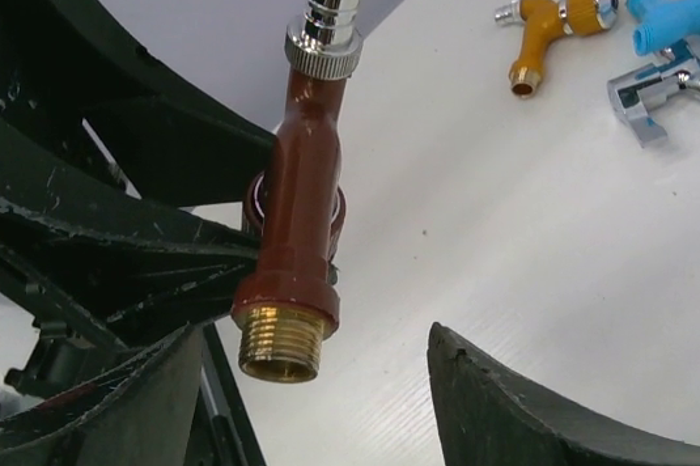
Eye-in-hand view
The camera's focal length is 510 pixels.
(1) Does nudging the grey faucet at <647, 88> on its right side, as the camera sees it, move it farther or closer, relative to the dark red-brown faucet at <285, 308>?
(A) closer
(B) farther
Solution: A
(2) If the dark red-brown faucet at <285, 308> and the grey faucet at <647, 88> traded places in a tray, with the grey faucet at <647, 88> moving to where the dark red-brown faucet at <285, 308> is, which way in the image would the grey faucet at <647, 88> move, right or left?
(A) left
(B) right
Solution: A
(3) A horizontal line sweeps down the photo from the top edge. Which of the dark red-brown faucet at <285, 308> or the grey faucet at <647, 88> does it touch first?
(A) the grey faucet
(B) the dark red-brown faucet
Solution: A
